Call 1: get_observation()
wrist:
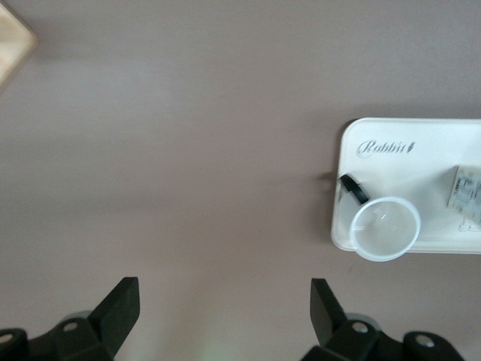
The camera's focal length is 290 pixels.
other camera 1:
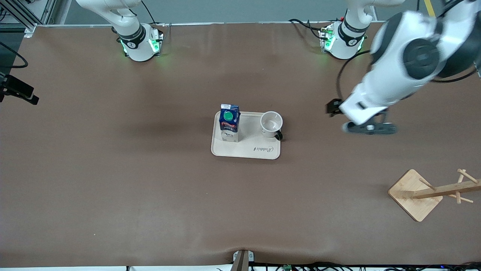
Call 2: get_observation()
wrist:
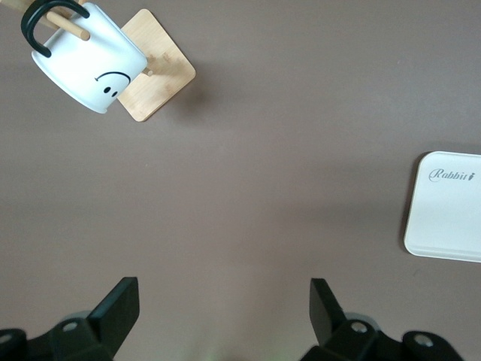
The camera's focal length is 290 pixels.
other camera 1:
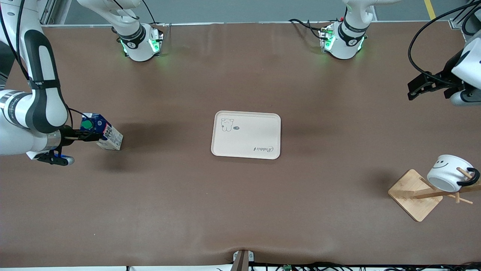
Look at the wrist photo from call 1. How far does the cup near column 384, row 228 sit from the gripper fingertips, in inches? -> 16 inches
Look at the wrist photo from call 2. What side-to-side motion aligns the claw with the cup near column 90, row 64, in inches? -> Left: 6 inches
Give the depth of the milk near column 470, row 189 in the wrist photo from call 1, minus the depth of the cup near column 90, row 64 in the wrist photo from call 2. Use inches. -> 5 inches
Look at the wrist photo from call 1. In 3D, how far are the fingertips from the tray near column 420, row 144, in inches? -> 17 inches
